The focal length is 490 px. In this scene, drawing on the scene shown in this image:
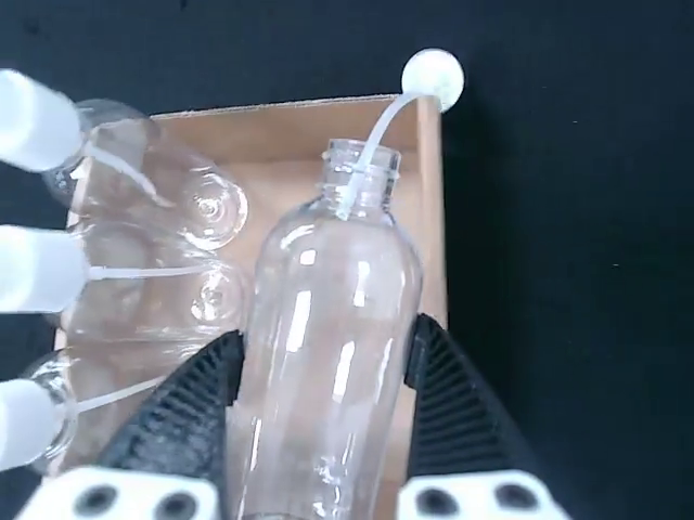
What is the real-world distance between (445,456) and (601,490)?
0.494 feet

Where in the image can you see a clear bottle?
(326,314)

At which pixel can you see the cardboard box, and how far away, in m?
[428,217], 0.165 m

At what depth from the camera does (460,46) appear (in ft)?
0.736

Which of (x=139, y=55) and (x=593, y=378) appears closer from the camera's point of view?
(x=593, y=378)

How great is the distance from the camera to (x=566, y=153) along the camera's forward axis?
8.27 inches

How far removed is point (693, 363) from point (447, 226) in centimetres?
10.9

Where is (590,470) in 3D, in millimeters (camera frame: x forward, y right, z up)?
(197, 99, -86)

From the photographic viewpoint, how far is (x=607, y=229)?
0.204 m

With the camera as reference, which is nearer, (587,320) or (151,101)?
(587,320)

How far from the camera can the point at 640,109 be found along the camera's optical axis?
205 millimetres

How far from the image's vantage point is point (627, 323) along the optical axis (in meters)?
0.199

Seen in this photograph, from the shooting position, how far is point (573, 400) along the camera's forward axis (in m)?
0.201

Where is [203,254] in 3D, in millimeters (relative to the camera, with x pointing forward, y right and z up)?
(238, -66, 0)

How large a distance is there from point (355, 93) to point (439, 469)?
7.39 inches

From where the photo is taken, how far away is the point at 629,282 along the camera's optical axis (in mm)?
201

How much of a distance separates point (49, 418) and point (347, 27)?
0.203 m

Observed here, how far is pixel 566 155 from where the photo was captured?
21.0 cm

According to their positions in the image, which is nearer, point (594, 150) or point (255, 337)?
point (255, 337)
